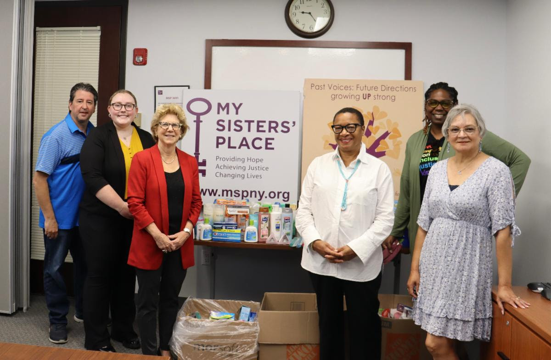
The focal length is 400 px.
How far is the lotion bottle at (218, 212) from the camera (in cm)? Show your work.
Opposite edges: (219, 204), (218, 222)
Actual span ≈ 12.2 cm
Span in the image = √((219 − 218)² + (222 − 204)²) = 18 px
Distance from the camera = focal length × actual span ÷ span in the image = 400 × 12.2 ÷ 18 = 271.1 cm
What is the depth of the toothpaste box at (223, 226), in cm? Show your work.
Opposite edges: (211, 225), (237, 225)
Actual span ≈ 17.5 cm
Span in the image = 237 − 211 = 26 px
Distance from the camera = focal length × actual span ÷ span in the image = 400 × 17.5 ÷ 26 = 269.2 cm
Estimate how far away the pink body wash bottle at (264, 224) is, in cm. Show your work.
Opposite edges: (264, 206), (263, 242)
Actual span ≈ 24.1 cm
Span in the image = √((264 − 263)² + (242 − 206)²) = 36 px
Distance from the camera = focal length × actual span ÷ span in the image = 400 × 24.1 ÷ 36 = 267.8 cm
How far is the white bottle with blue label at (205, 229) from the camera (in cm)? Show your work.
Opposite edges: (206, 218), (205, 240)
Actual span ≈ 15.2 cm
Span in the image = √((206 − 205)² + (240 − 218)²) = 22 px
Distance from the camera = focal length × actual span ÷ span in the image = 400 × 15.2 ÷ 22 = 276.4 cm
